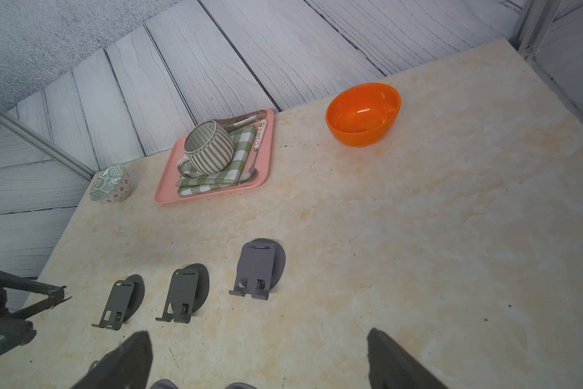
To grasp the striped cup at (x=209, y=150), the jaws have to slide left.
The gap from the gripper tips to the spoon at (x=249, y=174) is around 15.0 in.
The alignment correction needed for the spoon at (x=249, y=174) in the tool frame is 1.0 in left and 2.4 in down.
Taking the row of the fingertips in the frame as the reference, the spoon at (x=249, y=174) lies above it.
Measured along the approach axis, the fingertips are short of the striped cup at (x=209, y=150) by 15.0 in.
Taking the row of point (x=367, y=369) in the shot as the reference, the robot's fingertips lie above it.
